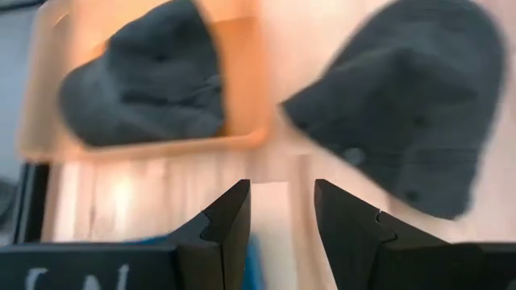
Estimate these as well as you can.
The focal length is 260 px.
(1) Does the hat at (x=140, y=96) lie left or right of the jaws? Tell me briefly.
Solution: Left, judging by the image.
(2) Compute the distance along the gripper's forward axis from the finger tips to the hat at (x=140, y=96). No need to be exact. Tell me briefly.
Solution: Roughly 17 centimeters ahead of the tips.
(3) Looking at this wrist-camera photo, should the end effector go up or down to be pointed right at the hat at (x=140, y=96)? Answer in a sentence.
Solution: Shift up, then it points at the hat at (x=140, y=96).
